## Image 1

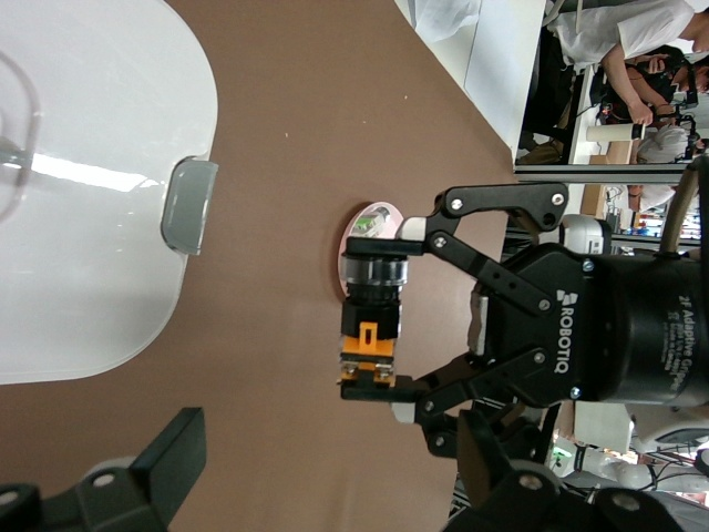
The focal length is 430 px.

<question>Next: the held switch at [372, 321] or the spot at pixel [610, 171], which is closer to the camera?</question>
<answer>held switch at [372, 321]</answer>
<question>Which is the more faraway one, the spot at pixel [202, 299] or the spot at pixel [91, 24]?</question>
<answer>spot at pixel [202, 299]</answer>
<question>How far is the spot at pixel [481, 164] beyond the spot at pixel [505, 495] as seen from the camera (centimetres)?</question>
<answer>91.6</answer>
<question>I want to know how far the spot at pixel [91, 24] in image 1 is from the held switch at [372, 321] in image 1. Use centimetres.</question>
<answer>22.1</answer>
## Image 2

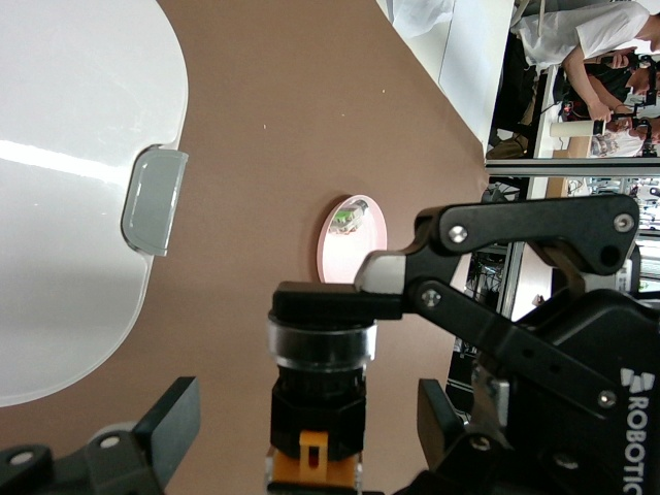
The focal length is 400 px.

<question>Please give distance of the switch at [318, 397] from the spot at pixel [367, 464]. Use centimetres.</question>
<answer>77.8</answer>
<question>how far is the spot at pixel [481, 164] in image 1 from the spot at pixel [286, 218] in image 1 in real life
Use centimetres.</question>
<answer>62.4</answer>
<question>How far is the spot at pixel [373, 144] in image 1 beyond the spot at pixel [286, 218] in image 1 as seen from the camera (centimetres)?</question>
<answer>12.5</answer>
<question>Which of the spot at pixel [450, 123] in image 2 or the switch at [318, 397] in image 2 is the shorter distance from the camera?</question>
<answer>switch at [318, 397] in image 2</answer>
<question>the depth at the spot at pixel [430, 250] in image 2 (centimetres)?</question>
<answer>14.1</answer>
